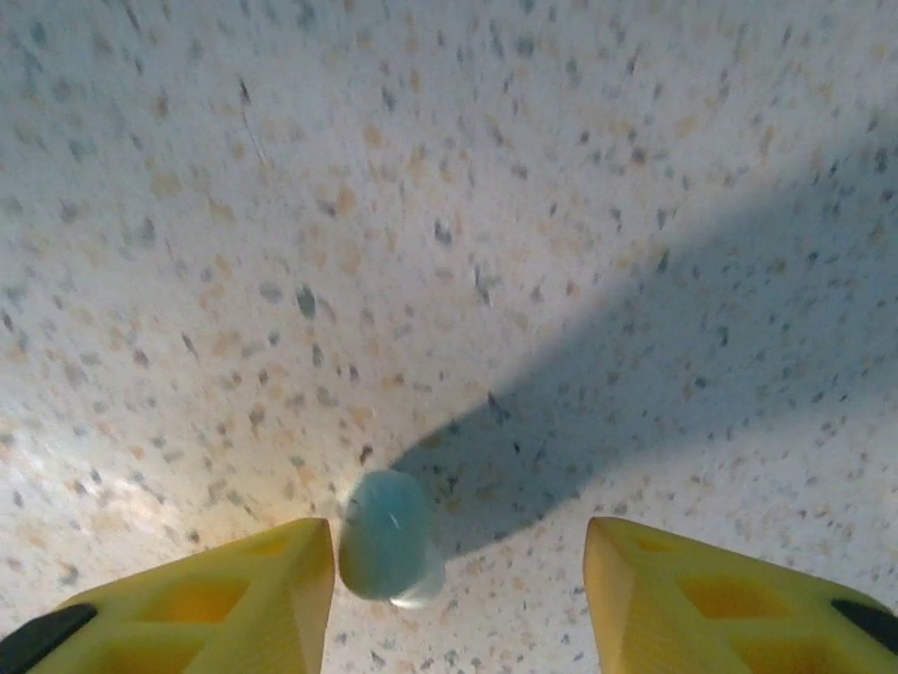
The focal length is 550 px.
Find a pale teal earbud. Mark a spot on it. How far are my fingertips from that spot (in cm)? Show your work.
Where the fingertips would meet: pixel (459, 546), depth ~ 9.3 cm
Pale teal earbud: pixel (386, 535), depth ~ 9.2 cm
Ahead = object depth - fingertip depth = 9.2 - 9.3 = -0.1 cm
Right of the fingertips ~ -1.2 cm
Down from the fingertips ~ -0.2 cm
Distance = sqrt(ahead**2 + right**2 + down**2) = sqrt((-0.1)**2 + (-1.2)**2 + (-0.2)**2) = 1.2 cm
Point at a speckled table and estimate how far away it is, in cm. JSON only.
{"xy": [449, 211], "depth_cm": 9.7}
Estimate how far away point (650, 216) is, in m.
0.11
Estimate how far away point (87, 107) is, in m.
0.08
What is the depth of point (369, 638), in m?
0.11
